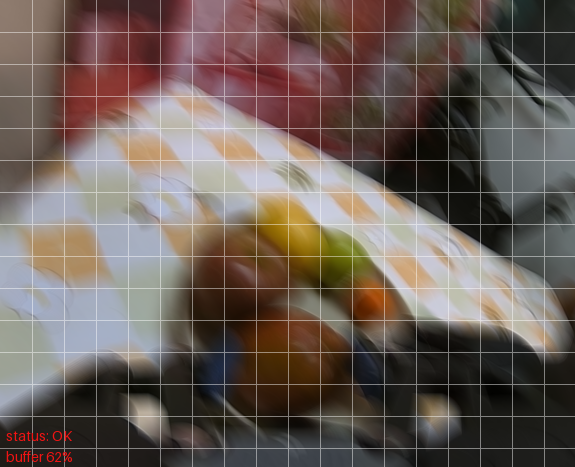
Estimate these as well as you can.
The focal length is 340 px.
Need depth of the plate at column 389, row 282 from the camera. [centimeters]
29.8cm
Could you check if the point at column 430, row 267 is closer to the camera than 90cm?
yes
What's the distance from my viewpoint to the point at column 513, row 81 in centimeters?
122.8cm
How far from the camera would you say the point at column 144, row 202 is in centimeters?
27.3cm
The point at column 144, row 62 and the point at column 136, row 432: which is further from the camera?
the point at column 144, row 62
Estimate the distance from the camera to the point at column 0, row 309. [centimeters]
15.5cm
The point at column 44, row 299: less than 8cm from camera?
no
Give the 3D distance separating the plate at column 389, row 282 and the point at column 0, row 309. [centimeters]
31.1cm
